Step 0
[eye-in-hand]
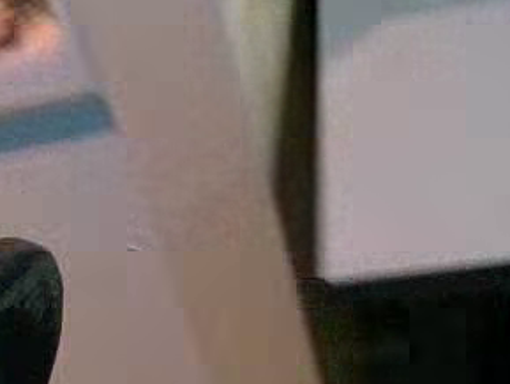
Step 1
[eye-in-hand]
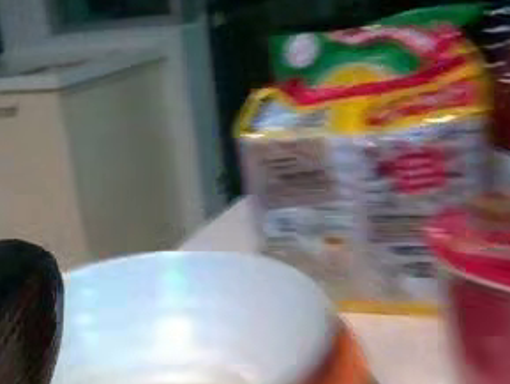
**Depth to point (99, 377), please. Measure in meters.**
0.340

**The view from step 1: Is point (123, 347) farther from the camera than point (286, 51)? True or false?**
false

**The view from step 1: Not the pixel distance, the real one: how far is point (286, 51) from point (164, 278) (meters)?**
0.219

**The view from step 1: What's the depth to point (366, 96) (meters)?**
0.431

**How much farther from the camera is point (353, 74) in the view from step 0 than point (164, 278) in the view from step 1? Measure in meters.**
0.131

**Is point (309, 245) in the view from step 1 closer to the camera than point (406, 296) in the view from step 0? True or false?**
false

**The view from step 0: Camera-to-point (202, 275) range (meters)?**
0.546

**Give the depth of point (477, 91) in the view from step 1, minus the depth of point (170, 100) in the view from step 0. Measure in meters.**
-0.072

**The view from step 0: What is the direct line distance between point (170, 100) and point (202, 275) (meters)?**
0.149

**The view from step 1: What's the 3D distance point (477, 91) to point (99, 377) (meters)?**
0.246

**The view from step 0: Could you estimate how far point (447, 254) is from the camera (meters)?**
0.319

